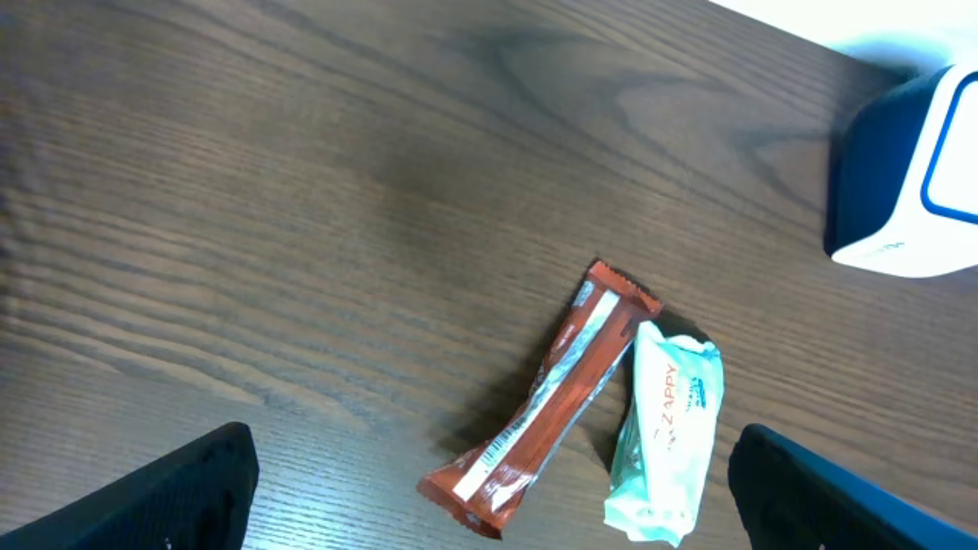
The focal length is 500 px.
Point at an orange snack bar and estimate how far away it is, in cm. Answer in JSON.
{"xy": [477, 488], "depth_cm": 25.3}
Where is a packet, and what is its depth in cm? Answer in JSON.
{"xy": [663, 451], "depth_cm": 26.5}
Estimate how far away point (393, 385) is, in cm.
28.9
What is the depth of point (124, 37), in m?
0.29
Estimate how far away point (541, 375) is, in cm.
28.8
